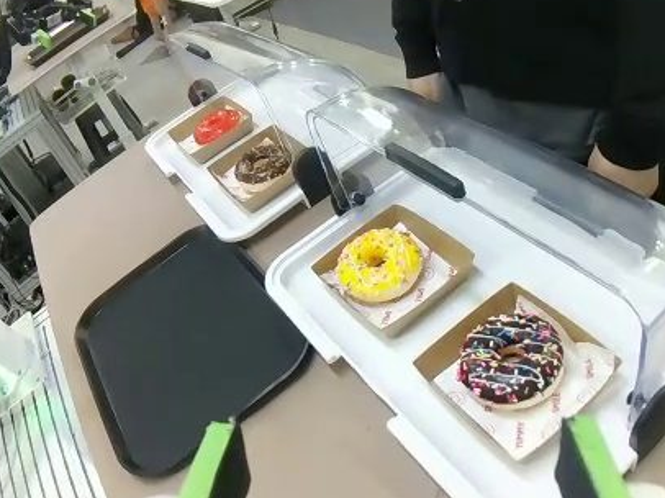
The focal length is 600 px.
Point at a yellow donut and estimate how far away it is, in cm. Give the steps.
Pixel: (380, 262)
Endpoints: (338, 265), (421, 265)
Size in pixels = 421 - 338 = 83 px
True size ≈ 8.6 cm
Depth = focal length × true size / size in pixels = 600 × 8.6 / 83 = 62.2 cm
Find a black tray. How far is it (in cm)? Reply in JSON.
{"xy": [187, 344], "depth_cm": 66.8}
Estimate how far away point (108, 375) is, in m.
0.680
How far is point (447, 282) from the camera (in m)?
0.561
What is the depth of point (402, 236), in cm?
60.4
